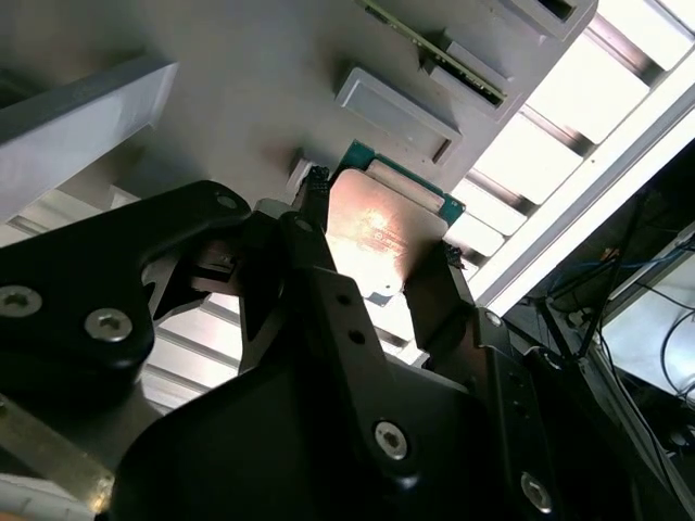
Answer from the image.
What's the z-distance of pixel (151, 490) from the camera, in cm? 5.1
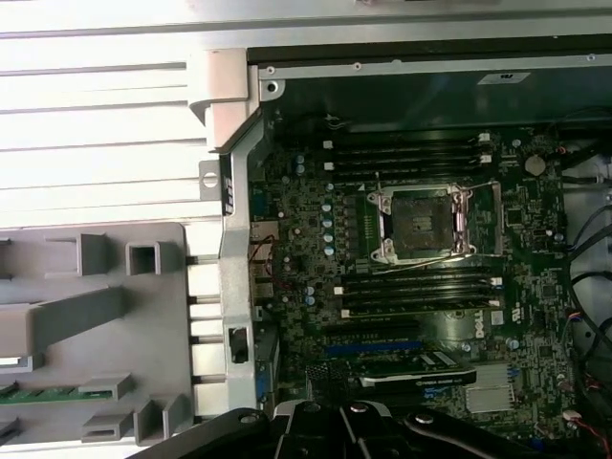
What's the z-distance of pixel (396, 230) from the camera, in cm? 36.2
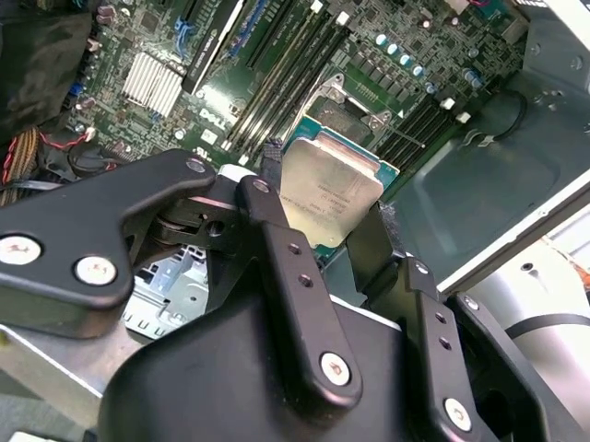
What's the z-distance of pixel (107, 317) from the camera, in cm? 6.0
